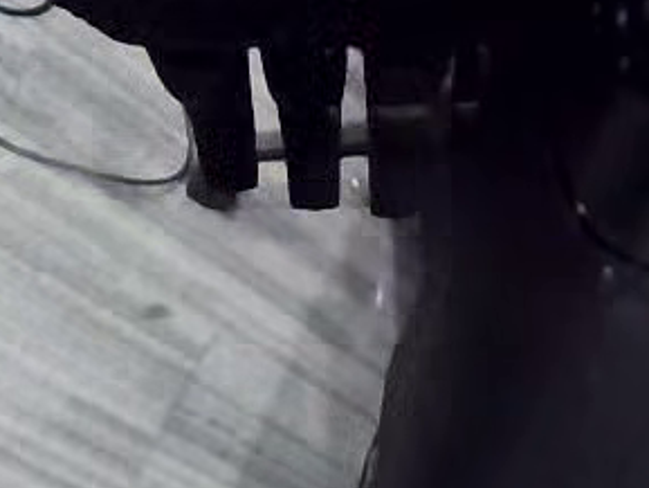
In camera coordinates, the surface at 636,475 has a depth of 58 millimeters.
Between the surface at 299,351 and the surface at 470,199, the one that lies farther from the camera is the surface at 299,351.
The surface at 506,390 lies at roughly 63 millimeters from the camera.
In terms of distance to the camera, between the surface at 445,100 and the surface at 19,79 the larger belongs to the surface at 19,79.
